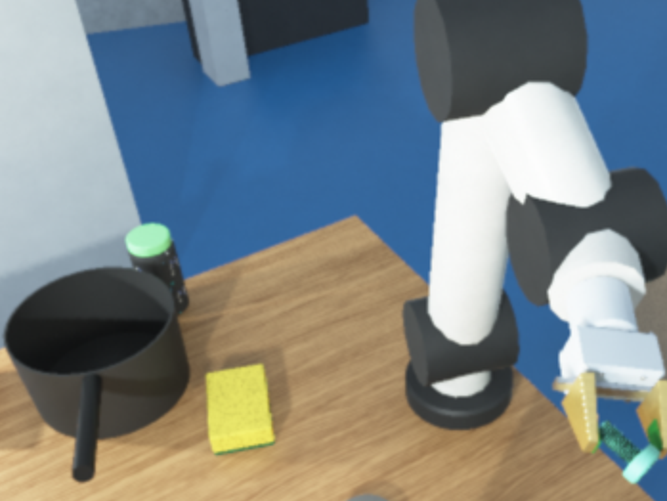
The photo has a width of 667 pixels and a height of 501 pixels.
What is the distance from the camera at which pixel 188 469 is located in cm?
102.8

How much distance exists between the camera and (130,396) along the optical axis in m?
1.051

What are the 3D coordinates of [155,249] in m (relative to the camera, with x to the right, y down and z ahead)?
(-0.233, 0.001, 1.177)

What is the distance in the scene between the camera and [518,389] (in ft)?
3.543

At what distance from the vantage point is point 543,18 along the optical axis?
67.2 cm

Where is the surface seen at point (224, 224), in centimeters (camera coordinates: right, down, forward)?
(-34.4, -7.9, 282.7)

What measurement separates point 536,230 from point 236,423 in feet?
1.596

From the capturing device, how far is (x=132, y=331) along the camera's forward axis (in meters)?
1.228

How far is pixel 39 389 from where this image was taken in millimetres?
1041

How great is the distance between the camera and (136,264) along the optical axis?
3.912 ft

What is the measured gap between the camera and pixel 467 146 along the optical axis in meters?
0.755

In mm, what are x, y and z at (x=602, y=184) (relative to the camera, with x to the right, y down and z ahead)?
(228, -57, 713)

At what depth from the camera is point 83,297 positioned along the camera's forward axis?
118.3 cm
